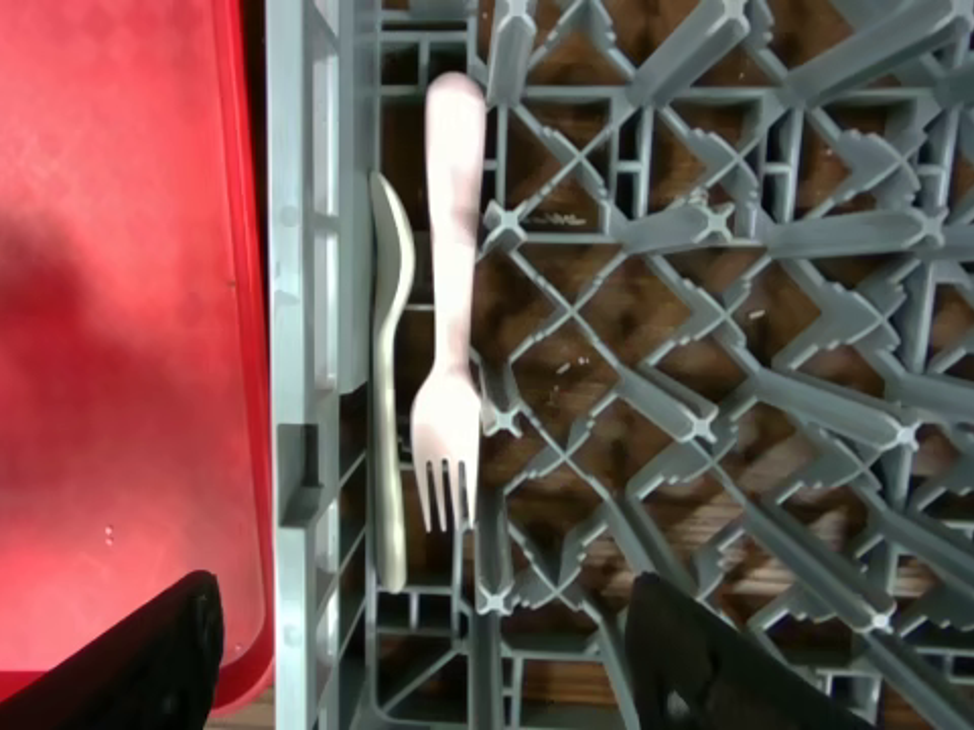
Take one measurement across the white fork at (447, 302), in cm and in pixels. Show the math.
True size ~ 15.6 cm
Endpoints: (444, 524), (451, 74)
Size in the image = sqrt((451 - 444)**2 + (524 - 74)**2) = 450 px
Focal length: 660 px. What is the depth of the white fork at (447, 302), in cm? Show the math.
Distance from the camera = focal length * true size / size in the image = 660 * 15.6 / 450 = 22.9 cm
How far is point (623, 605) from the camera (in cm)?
27.4
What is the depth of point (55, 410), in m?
0.285
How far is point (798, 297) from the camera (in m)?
0.254
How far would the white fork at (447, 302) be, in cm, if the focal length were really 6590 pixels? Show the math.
Distance from the camera = focal length * true size / size in the image = 6590 * 15.6 / 450 = 228.5 cm
